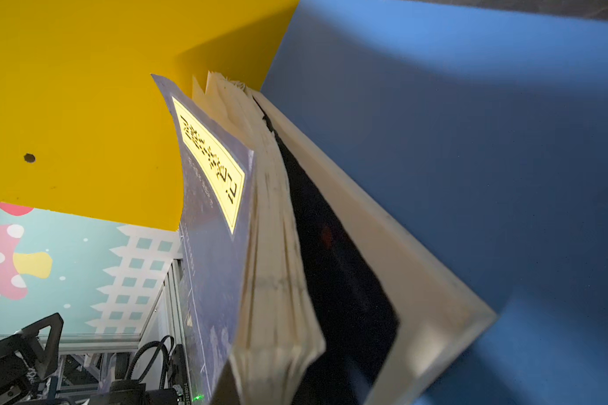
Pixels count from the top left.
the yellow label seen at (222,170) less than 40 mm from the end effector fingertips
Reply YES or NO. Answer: NO
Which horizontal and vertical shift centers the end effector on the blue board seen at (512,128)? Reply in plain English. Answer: 70 mm right and 64 mm up, then it's aligned.
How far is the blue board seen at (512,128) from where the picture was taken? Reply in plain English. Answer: The blue board seen at (512,128) sits about 82 mm away.
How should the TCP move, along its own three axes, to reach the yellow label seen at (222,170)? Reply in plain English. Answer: Using the gripper's own axes, the move from the fingertips to the yellow label seen at (222,170) is 18 mm left, 35 mm up and 58 mm forward.
